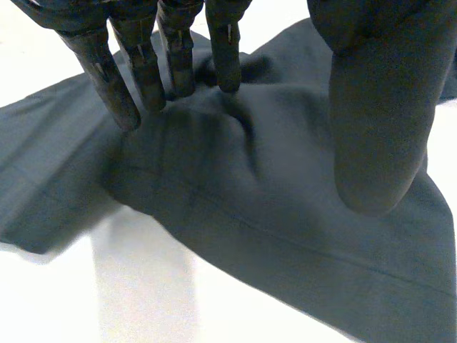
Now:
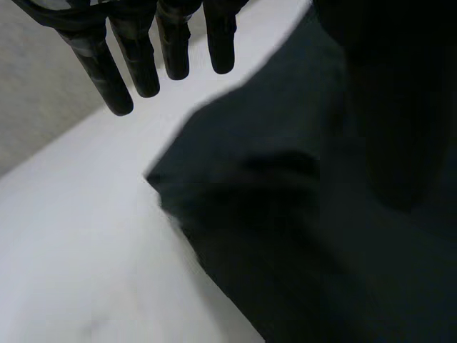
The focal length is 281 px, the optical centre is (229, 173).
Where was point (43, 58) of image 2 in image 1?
out of view
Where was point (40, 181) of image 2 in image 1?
out of view
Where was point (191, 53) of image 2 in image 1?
hidden
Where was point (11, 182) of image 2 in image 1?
out of view
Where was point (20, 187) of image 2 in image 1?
out of view
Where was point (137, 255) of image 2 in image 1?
out of view
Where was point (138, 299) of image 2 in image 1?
out of view
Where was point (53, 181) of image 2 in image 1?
out of view
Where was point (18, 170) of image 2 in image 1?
out of view
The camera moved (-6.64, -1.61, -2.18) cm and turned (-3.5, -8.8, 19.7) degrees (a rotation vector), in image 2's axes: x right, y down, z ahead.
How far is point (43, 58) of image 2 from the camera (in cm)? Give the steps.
In image 1: out of view, so can't triangulate
Depth ≈ 60.7 cm
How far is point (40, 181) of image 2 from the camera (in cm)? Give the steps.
In image 1: out of view, so can't triangulate
Depth ≈ 53.4 cm
